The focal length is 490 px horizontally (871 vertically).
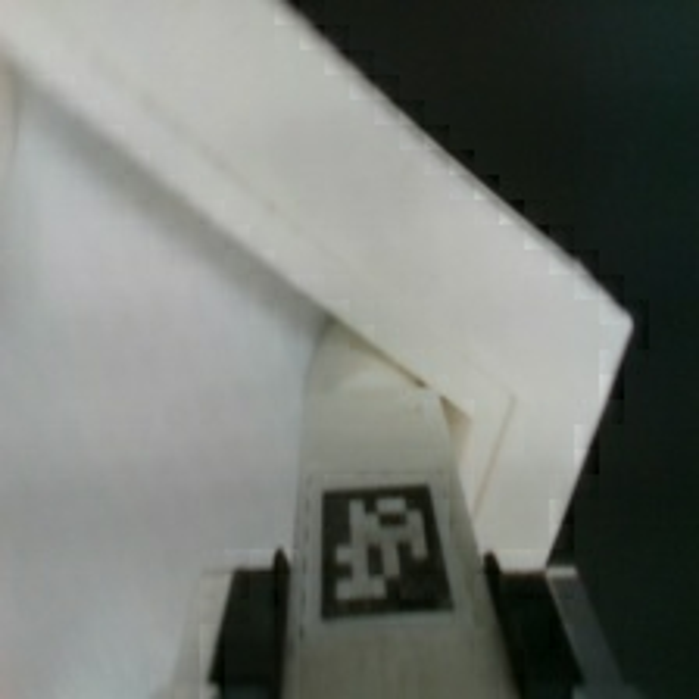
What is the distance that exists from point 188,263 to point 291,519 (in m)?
0.053

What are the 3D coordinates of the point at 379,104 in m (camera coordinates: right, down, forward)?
(0.005, -0.028, 0.104)

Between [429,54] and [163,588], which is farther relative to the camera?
[163,588]

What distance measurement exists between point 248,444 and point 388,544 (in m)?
0.079

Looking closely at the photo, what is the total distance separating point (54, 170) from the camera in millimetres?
129

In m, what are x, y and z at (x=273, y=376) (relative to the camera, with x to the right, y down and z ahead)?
(-0.024, 0.005, 0.143)

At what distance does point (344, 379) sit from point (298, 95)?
35 millimetres

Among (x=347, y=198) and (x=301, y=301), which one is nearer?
(x=347, y=198)

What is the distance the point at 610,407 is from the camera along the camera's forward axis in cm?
15.0

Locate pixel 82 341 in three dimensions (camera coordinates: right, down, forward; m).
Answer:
(-0.076, 0.000, 0.139)

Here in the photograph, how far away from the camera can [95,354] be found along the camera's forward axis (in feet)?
0.459

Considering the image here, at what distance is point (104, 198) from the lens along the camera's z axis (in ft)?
0.430

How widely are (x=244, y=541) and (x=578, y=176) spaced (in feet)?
0.376

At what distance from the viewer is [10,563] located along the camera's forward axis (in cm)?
15.2

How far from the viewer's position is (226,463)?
0.486ft

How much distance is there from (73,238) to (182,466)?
4.6 centimetres

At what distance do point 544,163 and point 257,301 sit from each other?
0.268 ft

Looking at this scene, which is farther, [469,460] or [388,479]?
[469,460]

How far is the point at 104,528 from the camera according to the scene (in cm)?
15.1

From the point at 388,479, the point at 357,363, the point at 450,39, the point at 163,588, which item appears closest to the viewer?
the point at 388,479

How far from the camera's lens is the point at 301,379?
143 mm

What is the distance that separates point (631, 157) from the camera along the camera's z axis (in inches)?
5.32

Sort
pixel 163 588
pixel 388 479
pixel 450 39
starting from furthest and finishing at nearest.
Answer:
1. pixel 163 588
2. pixel 450 39
3. pixel 388 479
